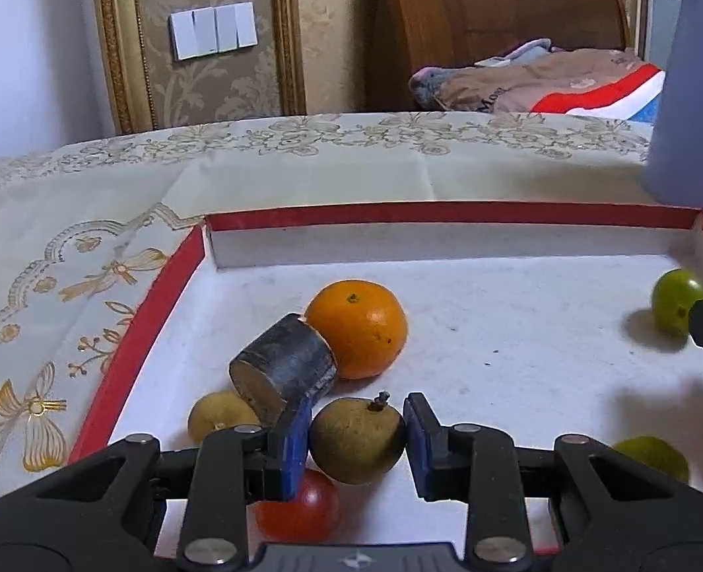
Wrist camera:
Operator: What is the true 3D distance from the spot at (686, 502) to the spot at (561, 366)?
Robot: 0.151 m
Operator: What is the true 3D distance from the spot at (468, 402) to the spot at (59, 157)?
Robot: 0.551 m
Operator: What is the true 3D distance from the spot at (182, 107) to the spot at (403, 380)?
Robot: 0.796 m
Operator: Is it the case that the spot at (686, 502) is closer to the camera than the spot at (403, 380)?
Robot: yes
